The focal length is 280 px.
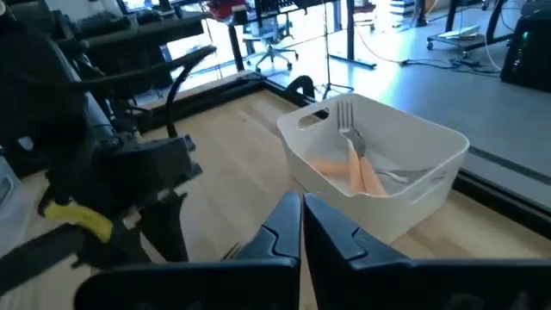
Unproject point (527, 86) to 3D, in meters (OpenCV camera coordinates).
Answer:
(2.009, -0.560, 2.258)

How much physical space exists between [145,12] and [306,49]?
111.60 inches

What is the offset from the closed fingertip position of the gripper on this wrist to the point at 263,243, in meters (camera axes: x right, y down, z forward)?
(-0.014, 0.002, -0.044)

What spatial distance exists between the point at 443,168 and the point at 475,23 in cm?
389.6

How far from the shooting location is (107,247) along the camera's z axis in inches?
7.91

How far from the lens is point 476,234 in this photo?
0.286 metres

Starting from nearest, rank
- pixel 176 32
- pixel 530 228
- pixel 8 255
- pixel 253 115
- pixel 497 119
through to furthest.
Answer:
pixel 8 255 < pixel 530 228 < pixel 253 115 < pixel 176 32 < pixel 497 119

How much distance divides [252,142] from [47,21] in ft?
1.058

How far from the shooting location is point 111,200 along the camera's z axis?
21.9 cm

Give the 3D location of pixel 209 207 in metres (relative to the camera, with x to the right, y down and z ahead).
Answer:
(-0.096, 0.071, 0.377)

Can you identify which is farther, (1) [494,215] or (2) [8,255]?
(1) [494,215]

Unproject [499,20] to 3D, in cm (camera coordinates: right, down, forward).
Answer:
(231.3, -142.7, 292.8)

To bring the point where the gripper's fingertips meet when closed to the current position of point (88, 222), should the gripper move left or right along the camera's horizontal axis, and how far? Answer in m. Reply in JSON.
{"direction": "left", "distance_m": 0.145}

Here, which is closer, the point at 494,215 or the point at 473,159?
the point at 494,215

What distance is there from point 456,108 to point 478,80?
59.7cm

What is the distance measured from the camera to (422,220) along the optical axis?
30.8 centimetres

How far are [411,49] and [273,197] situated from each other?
11.721ft

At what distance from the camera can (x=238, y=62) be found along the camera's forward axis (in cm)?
260.1

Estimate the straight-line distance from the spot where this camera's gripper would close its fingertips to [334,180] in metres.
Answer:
0.272

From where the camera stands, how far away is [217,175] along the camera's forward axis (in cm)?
43.5

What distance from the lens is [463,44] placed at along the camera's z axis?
9.673ft

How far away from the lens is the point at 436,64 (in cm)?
288.2

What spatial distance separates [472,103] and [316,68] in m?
1.648

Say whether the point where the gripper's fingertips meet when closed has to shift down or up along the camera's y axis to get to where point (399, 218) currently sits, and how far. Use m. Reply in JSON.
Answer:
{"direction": "down", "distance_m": 0.042}

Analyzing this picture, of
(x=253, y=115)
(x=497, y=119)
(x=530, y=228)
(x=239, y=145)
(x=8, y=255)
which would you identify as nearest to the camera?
(x=8, y=255)

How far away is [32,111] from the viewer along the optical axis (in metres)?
0.156

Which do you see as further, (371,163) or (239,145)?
(239,145)
